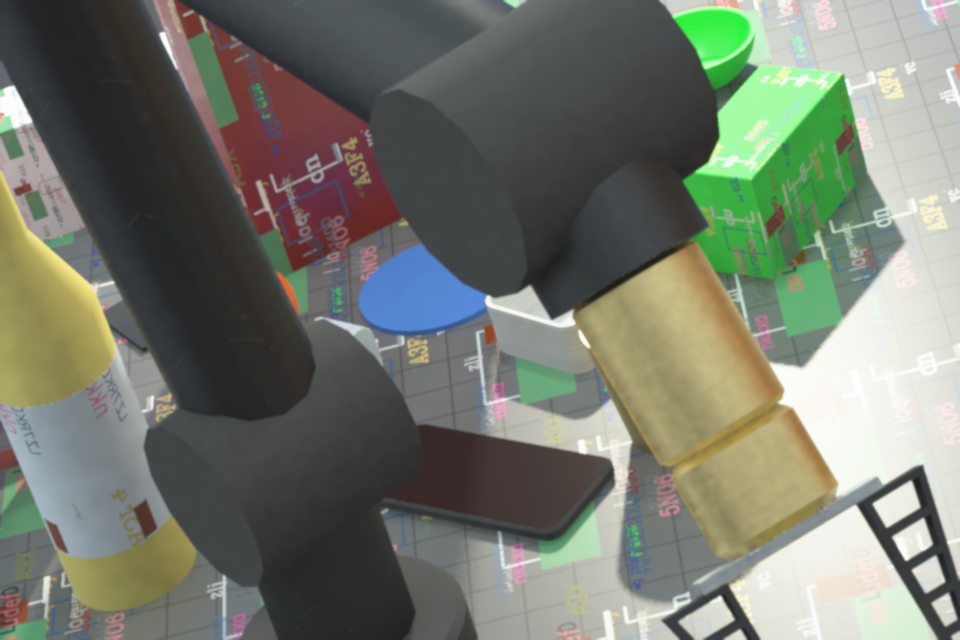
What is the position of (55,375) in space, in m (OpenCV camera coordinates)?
(-0.236, 0.031, 1.945)

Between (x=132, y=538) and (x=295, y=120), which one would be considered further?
(x=295, y=120)

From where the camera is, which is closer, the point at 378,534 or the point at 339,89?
the point at 339,89

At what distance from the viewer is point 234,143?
2.234 meters

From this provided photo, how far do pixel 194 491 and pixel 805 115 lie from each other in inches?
20.51

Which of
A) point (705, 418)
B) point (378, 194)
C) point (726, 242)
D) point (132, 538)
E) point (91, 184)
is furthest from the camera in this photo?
point (378, 194)

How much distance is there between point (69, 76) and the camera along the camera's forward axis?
172.7cm

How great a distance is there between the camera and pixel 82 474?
198.1 centimetres

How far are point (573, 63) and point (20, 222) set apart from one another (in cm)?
58.5

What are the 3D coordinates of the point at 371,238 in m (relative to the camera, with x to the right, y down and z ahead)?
(-0.071, -0.054, 2.303)

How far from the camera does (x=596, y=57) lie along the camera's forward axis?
4.686 feet

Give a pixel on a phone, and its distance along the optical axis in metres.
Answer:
(500,483), 2.025 metres

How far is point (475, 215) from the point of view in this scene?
4.705 ft

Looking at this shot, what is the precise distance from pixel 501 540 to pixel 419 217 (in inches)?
21.45

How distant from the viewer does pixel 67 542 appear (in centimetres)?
201.6

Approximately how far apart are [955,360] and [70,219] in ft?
2.245

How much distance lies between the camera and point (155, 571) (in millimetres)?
2028

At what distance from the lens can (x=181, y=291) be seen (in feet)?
5.799

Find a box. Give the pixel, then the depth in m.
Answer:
[776, 169], 2.119 m
